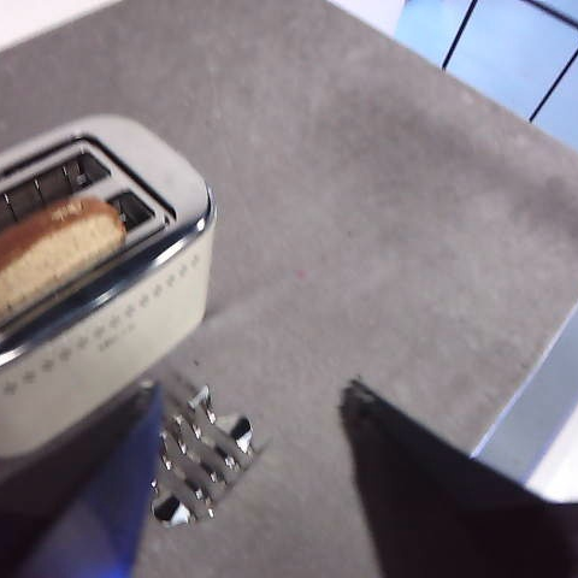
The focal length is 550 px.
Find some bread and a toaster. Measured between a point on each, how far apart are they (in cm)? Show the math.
Bread: at (40, 253), depth ≈ 34.9 cm
Toaster: at (10, 382), depth ≈ 35.8 cm
Gap in the image plane ≈ 8.7 cm
Depth gap = 35.8 − 34.9 = 0.9 cm
Straight-line distance = √(gap in the image plane² + depth gap²) = √(8.7² + 0.9²) = 8.7 cm
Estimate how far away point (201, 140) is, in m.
0.71
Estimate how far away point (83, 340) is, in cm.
38.3
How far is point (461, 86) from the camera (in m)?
0.84
